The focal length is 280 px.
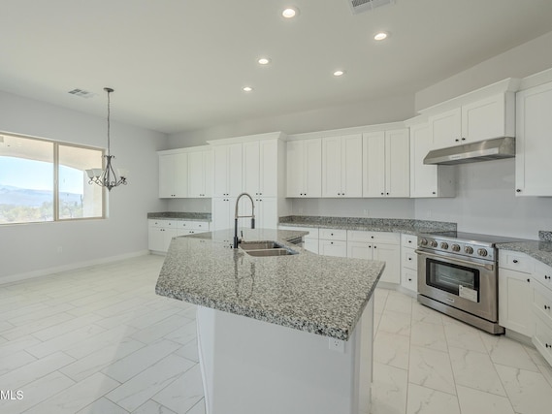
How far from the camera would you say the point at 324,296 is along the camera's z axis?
45.4 inches

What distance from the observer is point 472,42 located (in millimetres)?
3081

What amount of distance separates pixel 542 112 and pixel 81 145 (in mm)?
6918

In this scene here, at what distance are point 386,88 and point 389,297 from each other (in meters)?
3.09

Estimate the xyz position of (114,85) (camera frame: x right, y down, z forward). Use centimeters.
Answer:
(-240, -180, 403)

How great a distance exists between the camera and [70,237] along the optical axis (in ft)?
16.7

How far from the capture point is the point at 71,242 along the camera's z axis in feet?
16.8

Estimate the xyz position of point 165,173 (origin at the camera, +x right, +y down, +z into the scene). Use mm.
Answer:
(-2773, -849, 6834)

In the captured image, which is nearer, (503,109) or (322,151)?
(503,109)

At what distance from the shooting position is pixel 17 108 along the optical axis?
438 centimetres

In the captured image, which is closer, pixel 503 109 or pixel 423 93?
pixel 503 109

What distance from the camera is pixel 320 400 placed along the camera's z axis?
1.14m

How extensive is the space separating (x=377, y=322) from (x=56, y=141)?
6.01 m

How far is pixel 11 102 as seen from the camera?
430 cm

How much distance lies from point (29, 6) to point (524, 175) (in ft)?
16.0

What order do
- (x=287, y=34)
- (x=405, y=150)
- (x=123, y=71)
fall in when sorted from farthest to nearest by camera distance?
1. (x=405, y=150)
2. (x=123, y=71)
3. (x=287, y=34)

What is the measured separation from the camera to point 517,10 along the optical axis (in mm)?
2580

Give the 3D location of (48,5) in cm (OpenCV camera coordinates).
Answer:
(-198, -176, 234)

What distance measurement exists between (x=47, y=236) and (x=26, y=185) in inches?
36.6

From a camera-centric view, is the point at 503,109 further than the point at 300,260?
Yes

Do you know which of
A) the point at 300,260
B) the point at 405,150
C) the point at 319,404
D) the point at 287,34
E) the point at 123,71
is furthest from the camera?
the point at 405,150

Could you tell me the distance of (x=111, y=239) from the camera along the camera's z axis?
5.80m

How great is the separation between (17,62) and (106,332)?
3.43 m
